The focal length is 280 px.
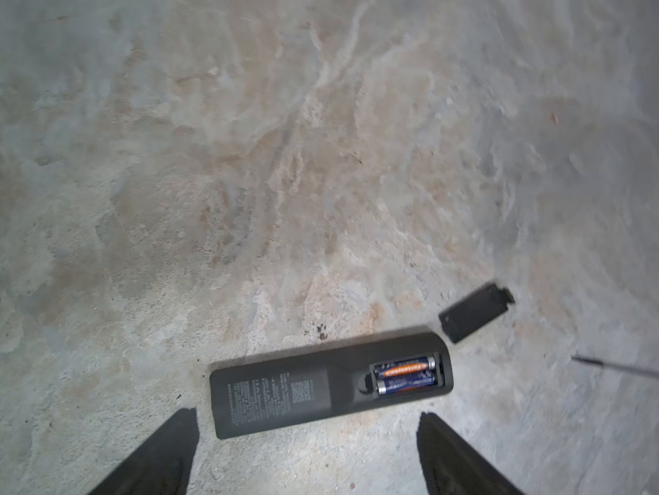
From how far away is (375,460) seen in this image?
0.210 meters

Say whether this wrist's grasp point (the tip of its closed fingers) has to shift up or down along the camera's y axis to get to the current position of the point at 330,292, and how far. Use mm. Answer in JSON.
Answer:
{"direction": "up", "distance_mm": 22}

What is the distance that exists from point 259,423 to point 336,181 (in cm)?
17.9

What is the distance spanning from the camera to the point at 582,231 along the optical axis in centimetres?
25.6

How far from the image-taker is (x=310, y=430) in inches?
8.07

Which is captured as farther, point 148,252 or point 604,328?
point 604,328

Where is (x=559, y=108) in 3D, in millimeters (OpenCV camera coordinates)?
(198, -111, 264)

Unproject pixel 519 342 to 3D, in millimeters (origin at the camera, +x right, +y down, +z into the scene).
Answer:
(155, 74, 238)

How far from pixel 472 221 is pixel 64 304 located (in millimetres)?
322

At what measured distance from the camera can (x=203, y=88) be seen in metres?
0.216

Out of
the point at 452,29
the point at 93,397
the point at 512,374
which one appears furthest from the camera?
the point at 452,29

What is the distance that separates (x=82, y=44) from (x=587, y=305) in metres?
0.452

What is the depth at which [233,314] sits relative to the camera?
20.4 centimetres

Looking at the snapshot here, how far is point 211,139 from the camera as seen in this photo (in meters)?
0.213

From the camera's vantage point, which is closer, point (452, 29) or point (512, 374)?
point (512, 374)

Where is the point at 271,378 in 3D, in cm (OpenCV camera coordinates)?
(-4.3, 9.0, 19.3)

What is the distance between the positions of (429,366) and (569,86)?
0.260m

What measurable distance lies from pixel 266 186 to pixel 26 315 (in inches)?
7.64

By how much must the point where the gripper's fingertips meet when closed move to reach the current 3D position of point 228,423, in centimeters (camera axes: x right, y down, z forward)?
(-6.4, 6.1, 9.5)

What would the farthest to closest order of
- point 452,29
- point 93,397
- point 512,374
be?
point 452,29 > point 512,374 > point 93,397

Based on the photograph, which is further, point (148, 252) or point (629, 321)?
point (629, 321)

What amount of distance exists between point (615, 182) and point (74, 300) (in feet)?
1.477

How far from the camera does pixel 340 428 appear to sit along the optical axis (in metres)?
0.209

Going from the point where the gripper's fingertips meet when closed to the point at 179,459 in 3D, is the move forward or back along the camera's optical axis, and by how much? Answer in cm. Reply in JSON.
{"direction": "back", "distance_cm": 2.0}

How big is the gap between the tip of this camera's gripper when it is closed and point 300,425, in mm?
135

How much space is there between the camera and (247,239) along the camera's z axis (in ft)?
0.691

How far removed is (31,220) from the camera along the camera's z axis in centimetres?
18.7
